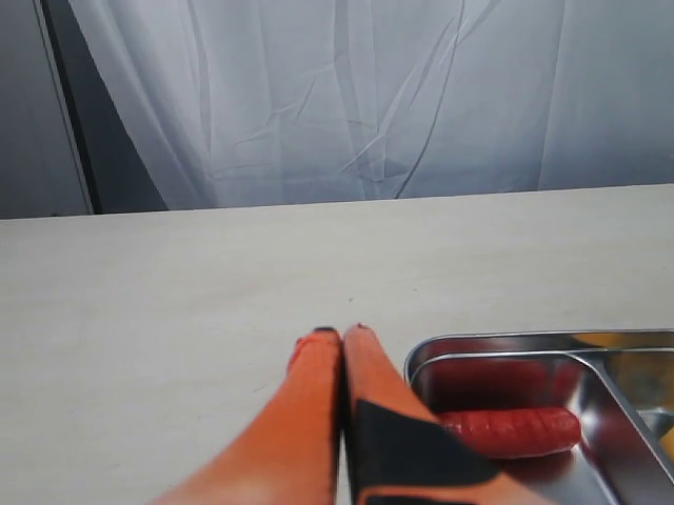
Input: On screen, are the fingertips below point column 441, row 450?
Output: No.
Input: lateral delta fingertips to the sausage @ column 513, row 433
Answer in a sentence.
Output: The horizontal offset in the image from the tool tip to the sausage @ column 513, row 433 is 106 mm to the right.
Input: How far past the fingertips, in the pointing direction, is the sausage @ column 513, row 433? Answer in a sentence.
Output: The approach depth from the fingertips to the sausage @ column 513, row 433 is about 153 mm.
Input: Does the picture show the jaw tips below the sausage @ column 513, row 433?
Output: No.
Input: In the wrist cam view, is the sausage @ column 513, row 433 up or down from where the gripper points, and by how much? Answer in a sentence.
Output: The TCP, moving up or down in the tool frame to center on the sausage @ column 513, row 433, needs to go 156 mm down.
